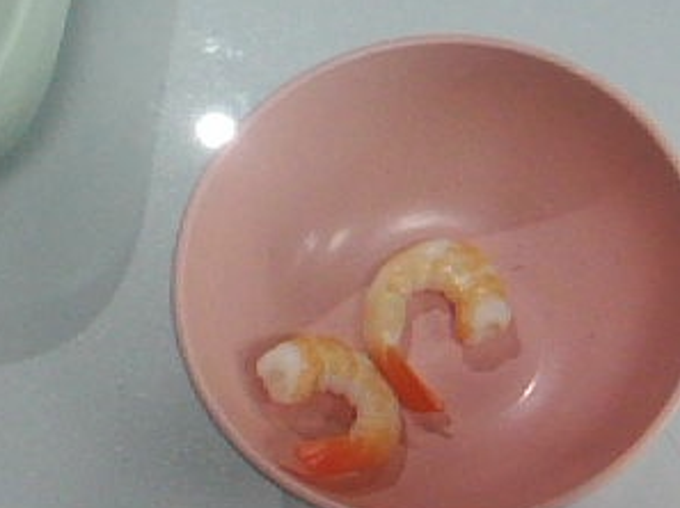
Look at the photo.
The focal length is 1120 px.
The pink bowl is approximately 13.6 cm in width.
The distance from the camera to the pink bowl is 32.5 cm.
